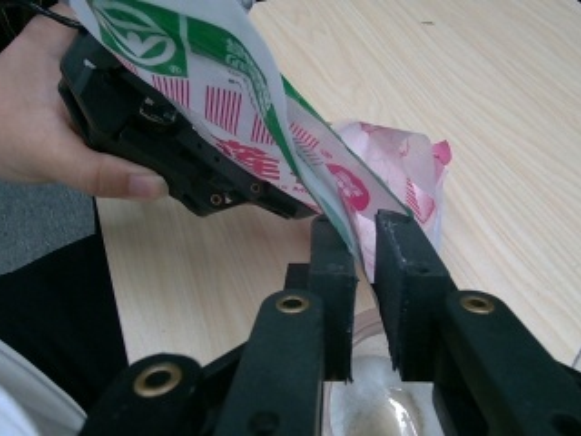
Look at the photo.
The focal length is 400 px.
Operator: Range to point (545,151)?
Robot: Around 32.7 centimeters.
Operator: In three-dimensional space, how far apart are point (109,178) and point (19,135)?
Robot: I get 4.6 centimeters.
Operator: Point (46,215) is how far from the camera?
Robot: Point (46,215) sits about 105.1 centimeters away.
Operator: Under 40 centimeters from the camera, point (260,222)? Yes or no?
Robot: Yes.
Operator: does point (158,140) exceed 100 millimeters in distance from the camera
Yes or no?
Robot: Yes.
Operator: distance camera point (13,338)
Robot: 31.4 centimeters, roughly.
